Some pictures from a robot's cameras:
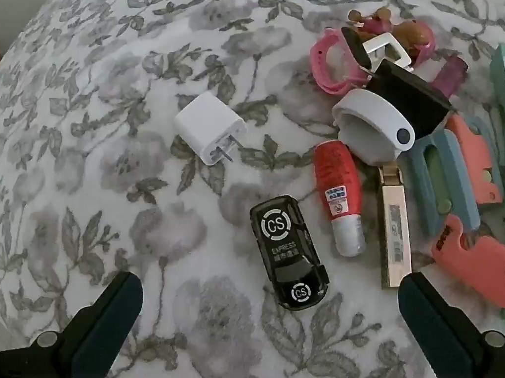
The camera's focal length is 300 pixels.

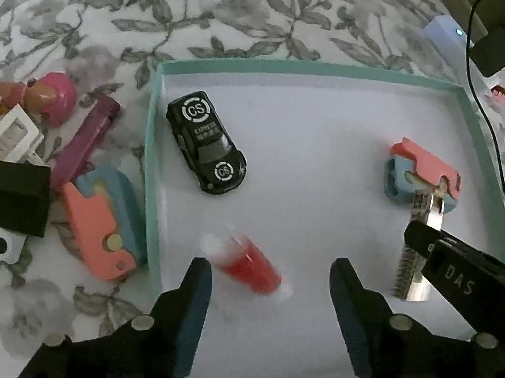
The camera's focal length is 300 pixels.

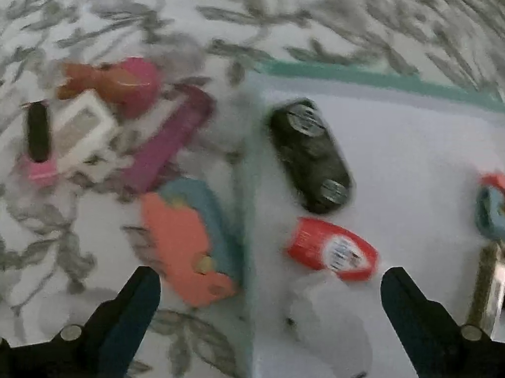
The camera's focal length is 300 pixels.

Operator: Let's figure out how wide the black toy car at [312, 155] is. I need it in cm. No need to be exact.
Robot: 3
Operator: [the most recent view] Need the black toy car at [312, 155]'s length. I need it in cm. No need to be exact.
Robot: 7
